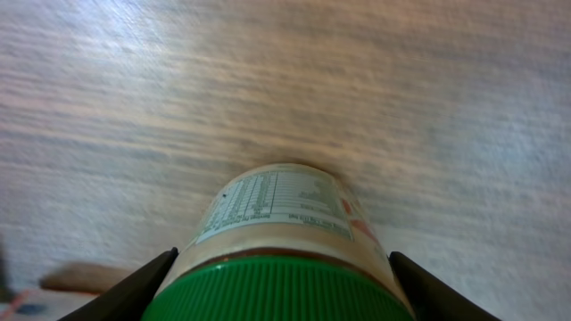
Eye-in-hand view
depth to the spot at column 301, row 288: 5.7 cm
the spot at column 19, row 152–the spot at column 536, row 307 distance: 23.7 cm
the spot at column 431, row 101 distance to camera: 10.6 cm
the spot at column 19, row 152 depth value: 11.9 cm
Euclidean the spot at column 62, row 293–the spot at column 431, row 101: 18.2 cm
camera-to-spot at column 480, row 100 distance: 10.5 cm
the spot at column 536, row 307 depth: 13.2 cm
